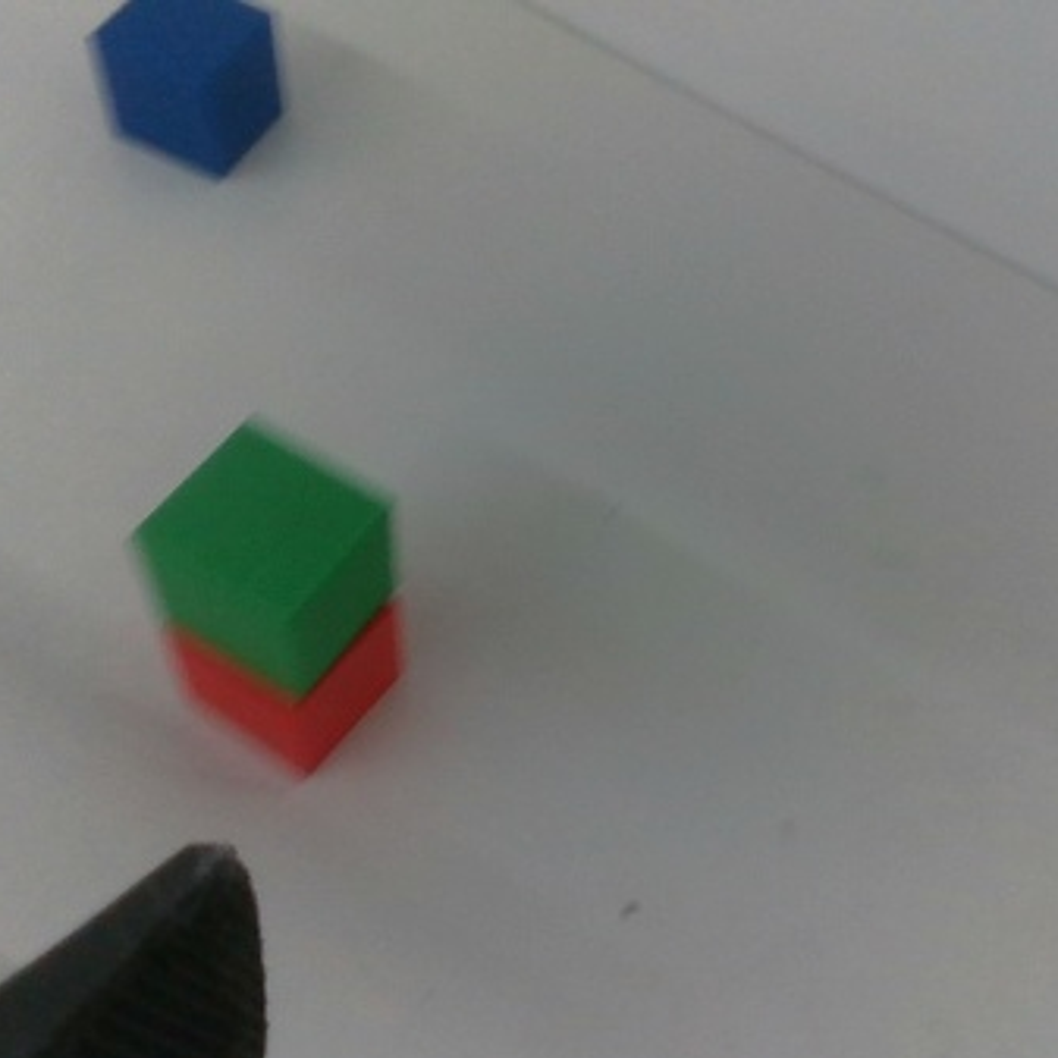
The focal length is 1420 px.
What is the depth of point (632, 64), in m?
0.673
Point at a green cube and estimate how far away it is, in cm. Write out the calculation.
Pixel: (265, 544)
Opposite edges: (172, 492), (368, 617)
Span in the image = √((368 - 172)² + (617 - 492)²) = 232 px
Physical span ≈ 6.7 cm
Depth = focal length · physical span / span in the image = 1420 · 6.7 / 232 = 41.0 cm
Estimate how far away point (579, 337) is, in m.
0.586
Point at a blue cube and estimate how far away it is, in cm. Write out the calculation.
Pixel: (183, 48)
Opposite edges: (105, 89), (284, 89)
Span in the image = 284 - 105 = 179 px
Physical span ≈ 7.2 cm
Depth = focal length · physical span / span in the image = 1420 · 7.2 / 179 = 57.1 cm
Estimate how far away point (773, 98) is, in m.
0.646
